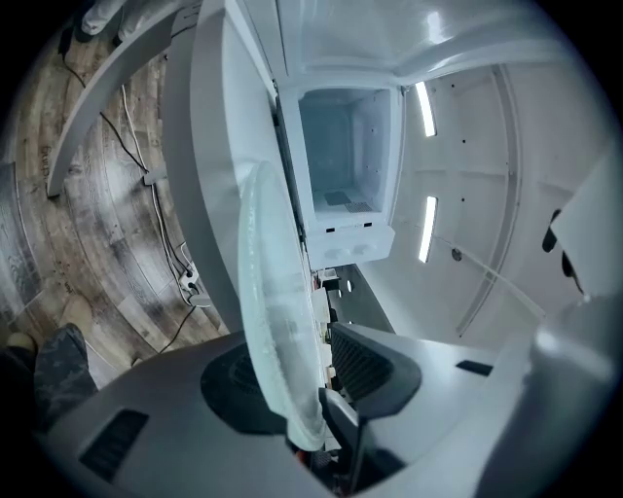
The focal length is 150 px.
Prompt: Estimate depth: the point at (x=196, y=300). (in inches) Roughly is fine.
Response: 29 inches

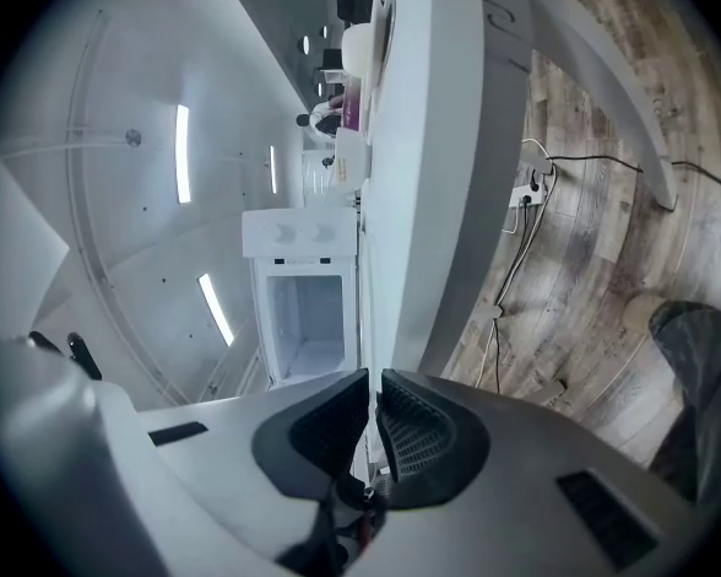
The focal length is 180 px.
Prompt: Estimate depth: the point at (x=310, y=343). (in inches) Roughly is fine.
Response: 27 inches

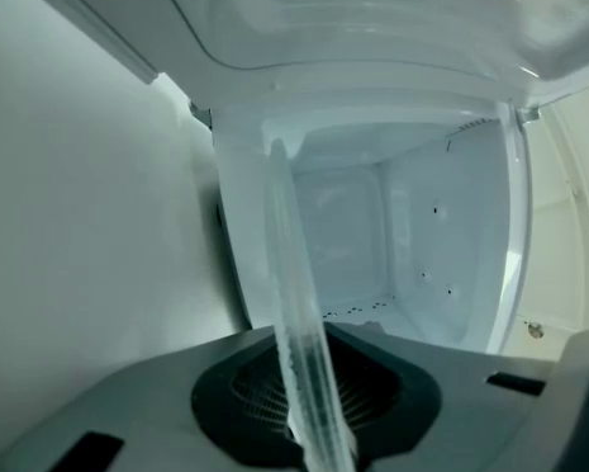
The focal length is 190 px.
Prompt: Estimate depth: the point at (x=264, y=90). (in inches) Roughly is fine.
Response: 3 inches

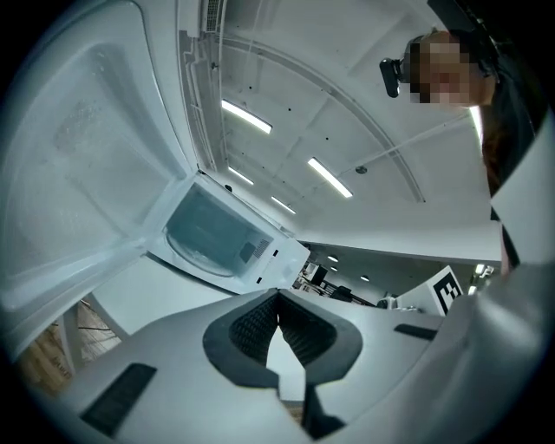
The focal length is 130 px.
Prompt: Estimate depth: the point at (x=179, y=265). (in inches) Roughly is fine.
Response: 11 inches

